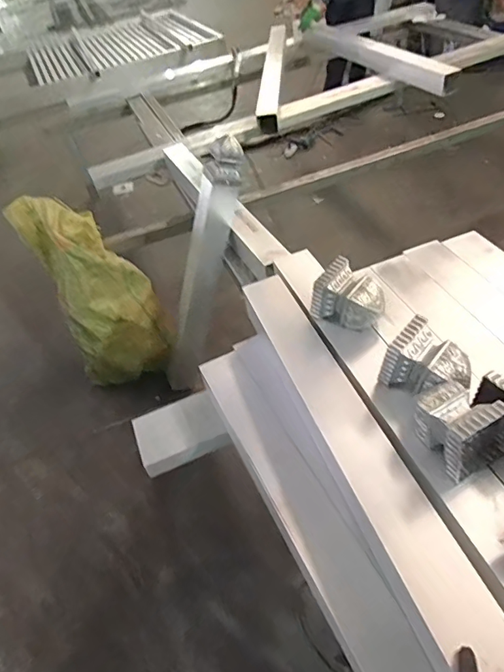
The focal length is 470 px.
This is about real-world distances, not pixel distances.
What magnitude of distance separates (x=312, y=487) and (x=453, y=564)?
0.923 feet

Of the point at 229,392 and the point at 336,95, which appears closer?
the point at 229,392

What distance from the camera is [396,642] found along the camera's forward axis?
2.225ft

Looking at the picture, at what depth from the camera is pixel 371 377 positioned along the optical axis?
0.924 meters

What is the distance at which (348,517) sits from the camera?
83.0cm

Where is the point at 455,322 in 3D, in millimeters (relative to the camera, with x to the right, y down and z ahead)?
(426, -29, 987)

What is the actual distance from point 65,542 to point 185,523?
1.335ft

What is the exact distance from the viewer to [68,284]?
1671 millimetres

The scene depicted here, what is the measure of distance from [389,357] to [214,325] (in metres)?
1.034

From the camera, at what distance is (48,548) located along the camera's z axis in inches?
62.02

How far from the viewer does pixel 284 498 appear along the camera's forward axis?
0.871 m

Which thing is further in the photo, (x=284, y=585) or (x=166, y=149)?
(x=166, y=149)

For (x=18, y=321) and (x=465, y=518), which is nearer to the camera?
(x=465, y=518)

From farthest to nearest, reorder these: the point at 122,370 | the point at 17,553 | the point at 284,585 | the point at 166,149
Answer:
the point at 166,149 > the point at 122,370 > the point at 17,553 > the point at 284,585

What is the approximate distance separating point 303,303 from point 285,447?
336 mm

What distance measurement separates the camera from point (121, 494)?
1.694 m

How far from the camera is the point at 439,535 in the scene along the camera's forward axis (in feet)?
2.270

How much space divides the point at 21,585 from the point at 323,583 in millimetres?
1200

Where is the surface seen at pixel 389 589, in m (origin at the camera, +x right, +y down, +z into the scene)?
(0.217, 0.401, 0.737)

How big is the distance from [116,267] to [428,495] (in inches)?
52.30

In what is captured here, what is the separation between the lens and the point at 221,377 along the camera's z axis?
1.088 meters

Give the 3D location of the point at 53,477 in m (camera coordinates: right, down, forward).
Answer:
(-0.732, 0.522, 1.740)

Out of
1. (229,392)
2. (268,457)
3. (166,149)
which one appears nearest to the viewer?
(268,457)
